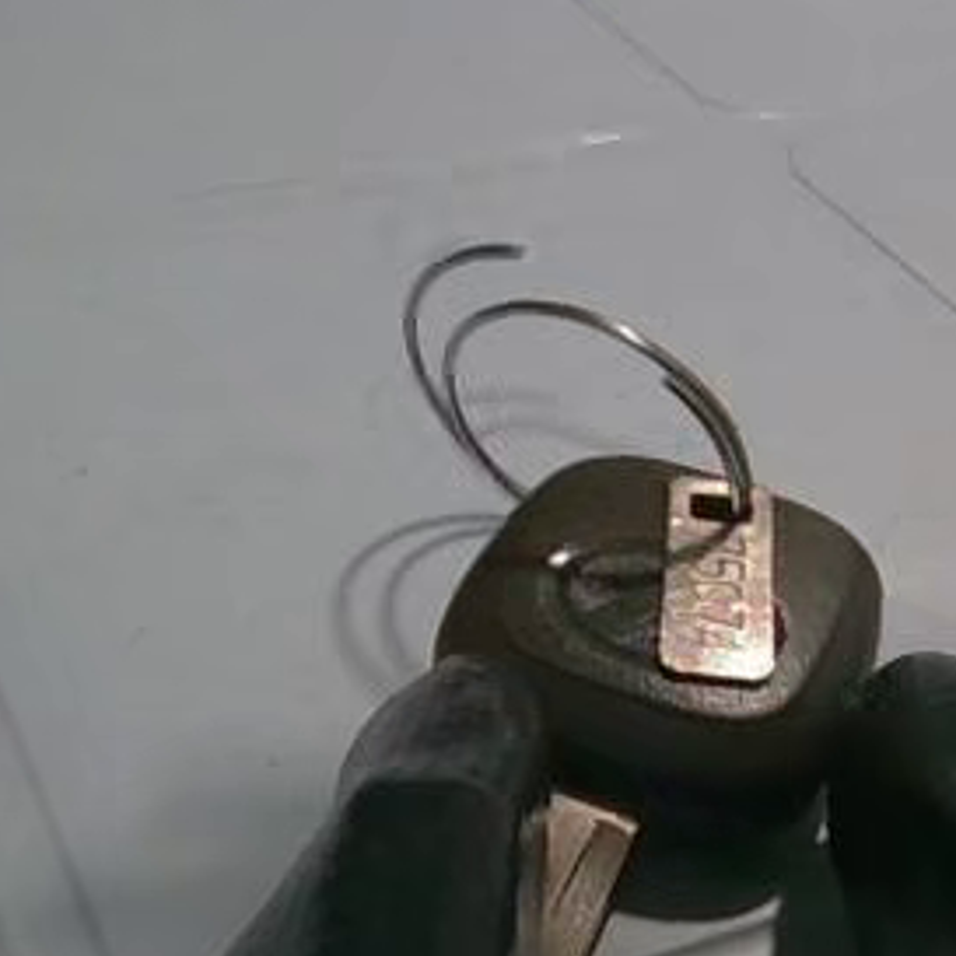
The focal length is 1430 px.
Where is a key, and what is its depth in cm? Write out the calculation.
Pixel: (691, 646)
Opposite edges: (480, 556), (733, 832)
Apparent span = √((733 - 480)² + (832 - 556)²) = 374 px
Actual span ≈ 3.1 cm
Depth = focal length × actual span / apparent span = 1430 × 3.1 / 374 = 11.9 cm
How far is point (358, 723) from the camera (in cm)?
10.8
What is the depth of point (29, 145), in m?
0.17
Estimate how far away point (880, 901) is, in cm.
9.9
